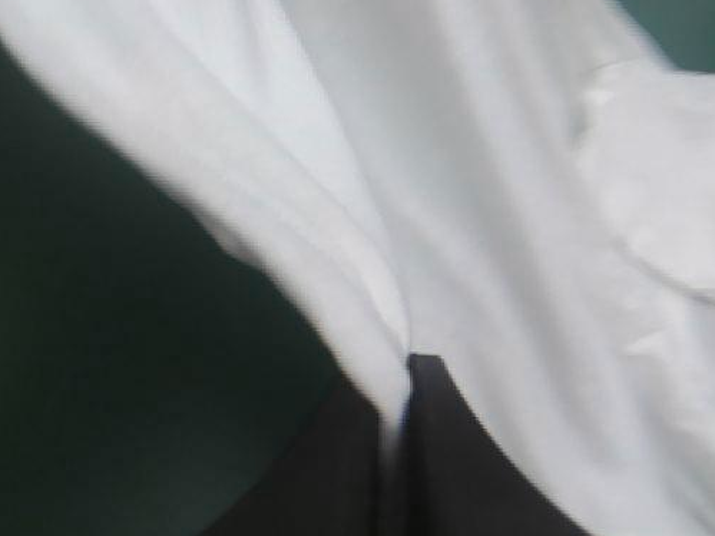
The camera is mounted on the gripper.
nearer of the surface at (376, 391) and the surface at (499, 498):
The surface at (499, 498)
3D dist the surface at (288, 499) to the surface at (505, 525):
23 millimetres
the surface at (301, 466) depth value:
86 millimetres
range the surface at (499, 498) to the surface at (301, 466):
23 millimetres
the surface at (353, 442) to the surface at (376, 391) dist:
15 millimetres
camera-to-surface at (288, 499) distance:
79 millimetres
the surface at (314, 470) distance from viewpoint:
84 millimetres
